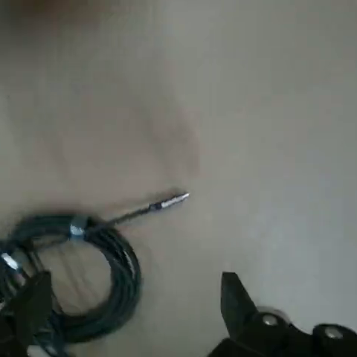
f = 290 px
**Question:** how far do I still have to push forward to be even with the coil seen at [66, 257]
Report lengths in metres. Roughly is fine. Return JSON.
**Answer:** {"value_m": 0.11}

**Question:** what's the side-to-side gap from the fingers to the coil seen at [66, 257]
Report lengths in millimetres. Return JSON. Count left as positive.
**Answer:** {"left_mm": 77}

